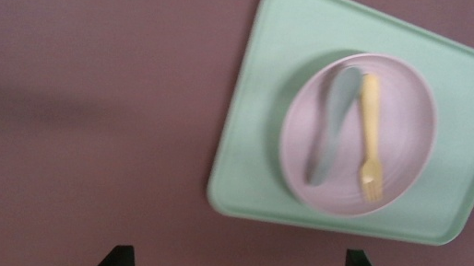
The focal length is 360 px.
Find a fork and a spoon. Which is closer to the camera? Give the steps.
Fork: at (372, 170), depth ≈ 43.8 cm
Spoon: at (345, 87), depth ≈ 39.6 cm
Comparison: 39.6 < 43.8
Closer to the camera: spoon
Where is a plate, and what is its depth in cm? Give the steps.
Position in the image: (408, 109)
Edge pixels: (319, 210), (396, 58)
Size in pixels = √((396 − 319)² + (210 − 58)²) = 170 px
Real size ≈ 19.7 cm
Distance = focal length × real size ÷ size in pixels = 360 × 19.7 ÷ 170 = 41.7 cm
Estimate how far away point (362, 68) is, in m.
0.40
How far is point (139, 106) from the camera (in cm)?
36.1
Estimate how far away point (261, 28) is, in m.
0.37
